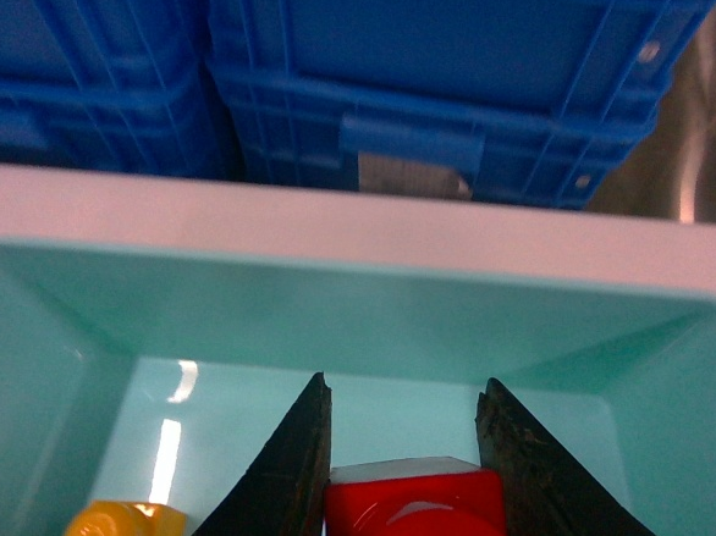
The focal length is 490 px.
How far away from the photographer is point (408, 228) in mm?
337

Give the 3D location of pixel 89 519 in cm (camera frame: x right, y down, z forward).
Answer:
(-9.9, 9.4, 18.0)

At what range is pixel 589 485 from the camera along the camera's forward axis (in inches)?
2.79

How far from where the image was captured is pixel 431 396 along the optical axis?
0.26 metres

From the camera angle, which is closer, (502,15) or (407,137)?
(502,15)

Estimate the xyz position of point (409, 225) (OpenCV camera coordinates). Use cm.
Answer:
(3.5, -2.9, 33.9)

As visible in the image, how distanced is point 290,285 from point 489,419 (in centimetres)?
12.8

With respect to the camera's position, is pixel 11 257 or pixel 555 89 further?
pixel 555 89

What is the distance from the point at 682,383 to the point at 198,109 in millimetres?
345

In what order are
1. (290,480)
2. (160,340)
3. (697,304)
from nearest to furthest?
(290,480)
(697,304)
(160,340)

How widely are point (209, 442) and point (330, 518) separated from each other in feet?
0.64

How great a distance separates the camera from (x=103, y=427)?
9.95 inches

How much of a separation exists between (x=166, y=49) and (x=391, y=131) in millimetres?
155

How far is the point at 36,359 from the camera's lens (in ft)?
0.75

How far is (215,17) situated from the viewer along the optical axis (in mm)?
320

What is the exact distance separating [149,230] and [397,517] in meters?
0.30

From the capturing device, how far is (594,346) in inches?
8.79

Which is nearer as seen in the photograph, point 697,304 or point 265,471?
point 265,471

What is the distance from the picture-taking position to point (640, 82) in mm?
305

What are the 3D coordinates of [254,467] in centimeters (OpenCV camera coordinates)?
(-1.5, 2.9, 7.1)

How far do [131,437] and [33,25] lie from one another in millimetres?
251

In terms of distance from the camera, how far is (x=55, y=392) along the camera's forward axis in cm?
24.4

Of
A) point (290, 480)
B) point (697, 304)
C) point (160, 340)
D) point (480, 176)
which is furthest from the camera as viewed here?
point (480, 176)
